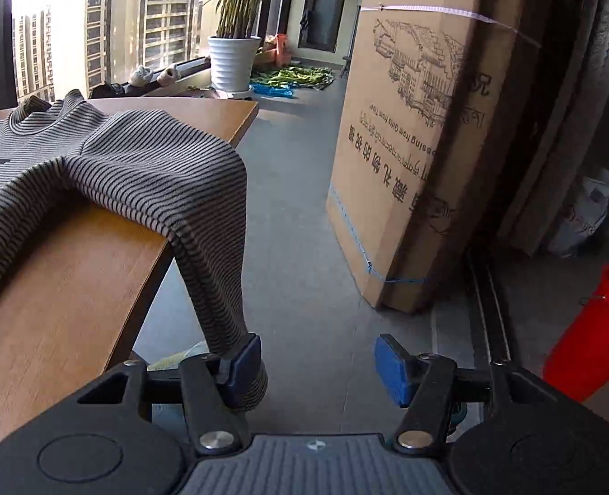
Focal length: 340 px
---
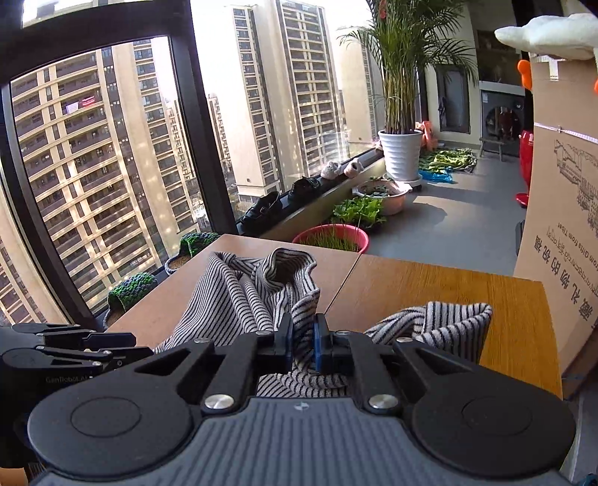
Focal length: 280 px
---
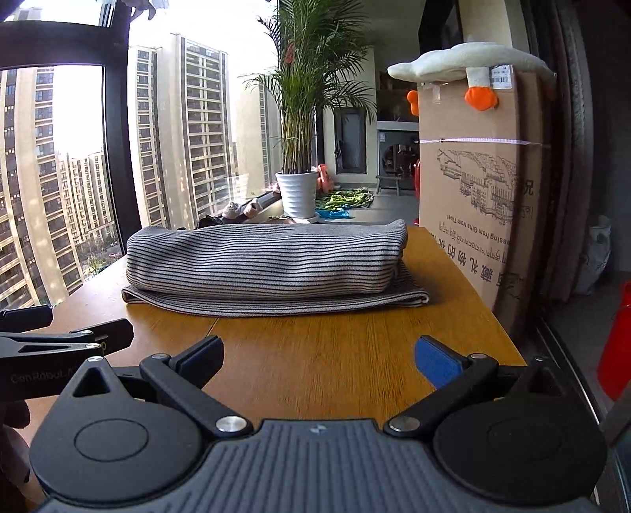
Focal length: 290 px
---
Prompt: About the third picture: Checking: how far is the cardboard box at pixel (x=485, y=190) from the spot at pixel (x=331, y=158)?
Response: About 3.414 metres apart.

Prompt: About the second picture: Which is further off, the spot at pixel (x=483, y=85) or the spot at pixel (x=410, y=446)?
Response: The spot at pixel (x=483, y=85) is further away.

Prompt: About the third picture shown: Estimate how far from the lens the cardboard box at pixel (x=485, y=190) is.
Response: The cardboard box at pixel (x=485, y=190) sits about 0.668 metres away.

